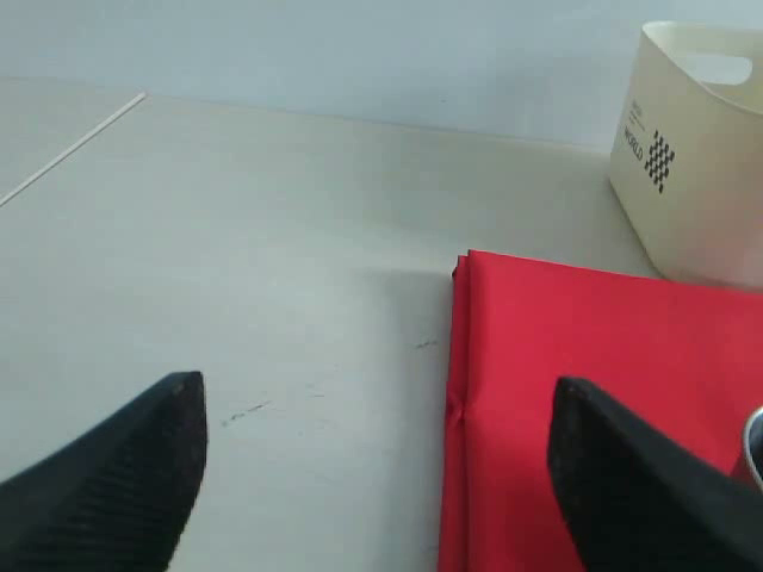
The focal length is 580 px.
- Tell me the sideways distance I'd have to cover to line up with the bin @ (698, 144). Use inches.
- Right 8.3 in
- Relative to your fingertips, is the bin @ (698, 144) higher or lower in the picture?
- Higher
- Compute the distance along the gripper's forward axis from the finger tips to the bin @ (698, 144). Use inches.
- About 11.6 in
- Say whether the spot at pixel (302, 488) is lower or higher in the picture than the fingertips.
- Lower
